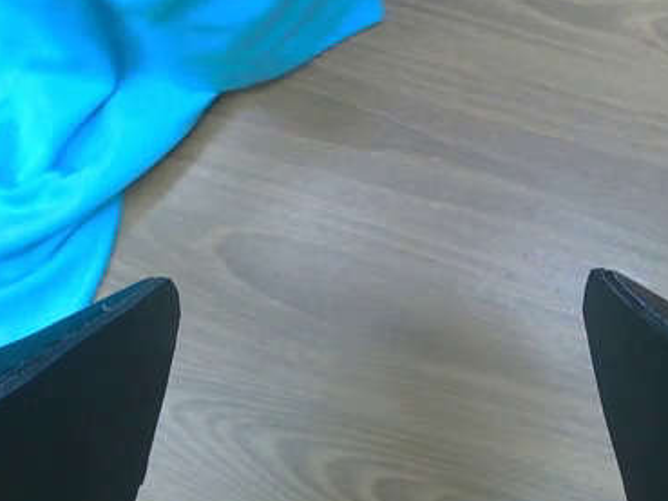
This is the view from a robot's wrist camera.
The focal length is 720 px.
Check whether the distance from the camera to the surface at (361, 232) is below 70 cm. yes
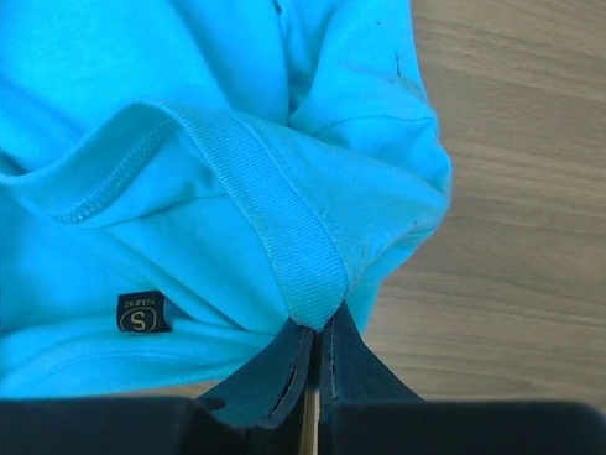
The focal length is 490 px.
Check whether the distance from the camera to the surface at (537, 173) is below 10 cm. no
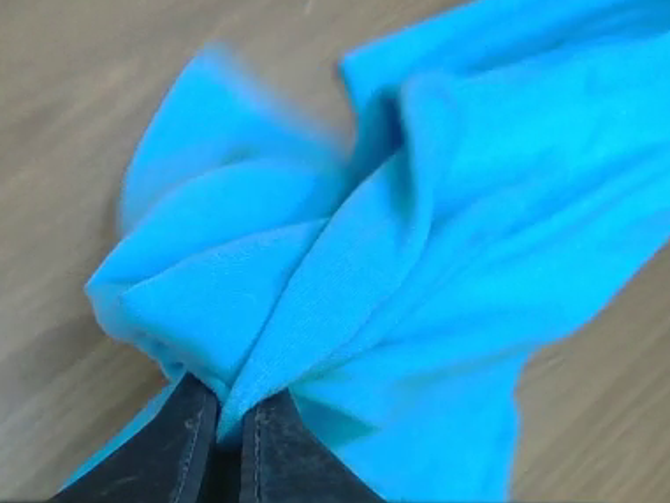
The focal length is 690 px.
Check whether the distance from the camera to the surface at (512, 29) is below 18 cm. no
